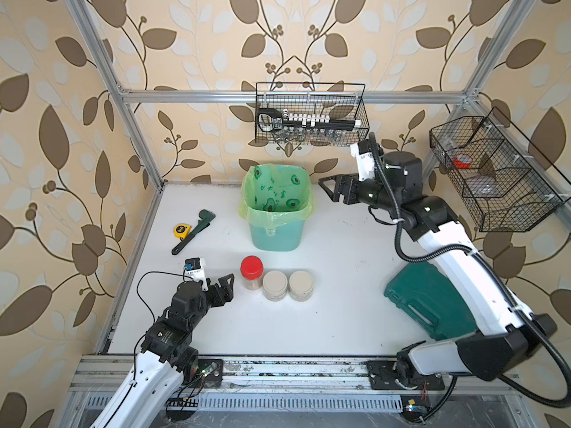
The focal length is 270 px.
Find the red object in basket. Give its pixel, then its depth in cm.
(458, 164), 82.4 cm
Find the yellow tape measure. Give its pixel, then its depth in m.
(181, 230), 1.041 m
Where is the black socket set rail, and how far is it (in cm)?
(268, 119), 86.3 cm
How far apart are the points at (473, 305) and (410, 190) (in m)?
0.217
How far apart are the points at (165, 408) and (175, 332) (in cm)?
29.2
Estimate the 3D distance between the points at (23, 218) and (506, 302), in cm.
93.6
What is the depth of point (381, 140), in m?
1.084
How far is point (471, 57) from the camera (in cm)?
84.4
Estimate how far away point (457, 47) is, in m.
0.824
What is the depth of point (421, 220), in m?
0.477
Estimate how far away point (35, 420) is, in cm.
63.1
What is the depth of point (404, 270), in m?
0.921
